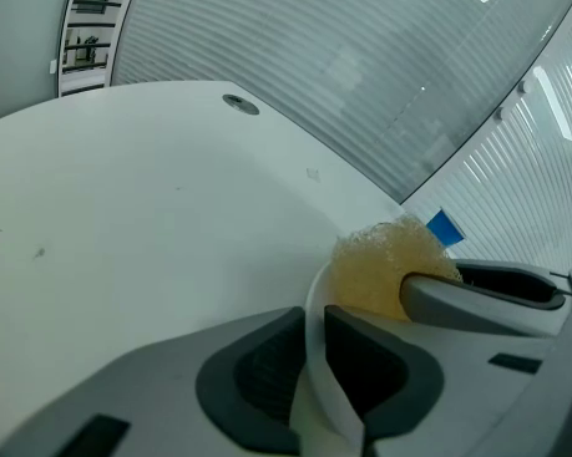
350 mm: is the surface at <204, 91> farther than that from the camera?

No

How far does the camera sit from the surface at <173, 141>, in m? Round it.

0.15 m

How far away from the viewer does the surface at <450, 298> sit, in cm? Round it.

6 cm

